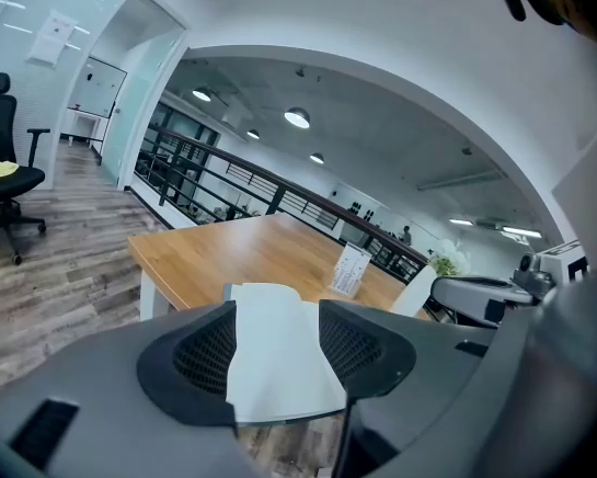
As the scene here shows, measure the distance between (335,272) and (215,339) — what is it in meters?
0.43

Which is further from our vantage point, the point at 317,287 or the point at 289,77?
the point at 289,77

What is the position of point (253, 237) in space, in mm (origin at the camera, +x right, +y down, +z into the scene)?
(-145, -4, 521)

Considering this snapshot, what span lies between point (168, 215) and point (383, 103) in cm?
414.2

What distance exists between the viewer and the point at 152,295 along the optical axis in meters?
0.25

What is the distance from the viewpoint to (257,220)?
69.9 cm

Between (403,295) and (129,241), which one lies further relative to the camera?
(403,295)

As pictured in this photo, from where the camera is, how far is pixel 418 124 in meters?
2.56

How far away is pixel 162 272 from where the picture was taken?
0.21 meters

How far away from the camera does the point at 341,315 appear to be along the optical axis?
8.1 centimetres

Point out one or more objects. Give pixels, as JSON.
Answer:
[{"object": "notebook", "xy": [282, 346]}]

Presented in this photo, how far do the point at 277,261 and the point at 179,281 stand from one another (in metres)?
0.28

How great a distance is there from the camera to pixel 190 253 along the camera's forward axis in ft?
0.93

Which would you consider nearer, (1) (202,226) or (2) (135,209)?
(1) (202,226)

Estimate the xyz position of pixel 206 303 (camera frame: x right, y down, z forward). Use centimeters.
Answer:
(-13.4, 9.8, 21.6)

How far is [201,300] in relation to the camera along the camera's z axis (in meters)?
0.21

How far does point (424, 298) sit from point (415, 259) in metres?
0.85

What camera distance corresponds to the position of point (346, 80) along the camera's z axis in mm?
2300
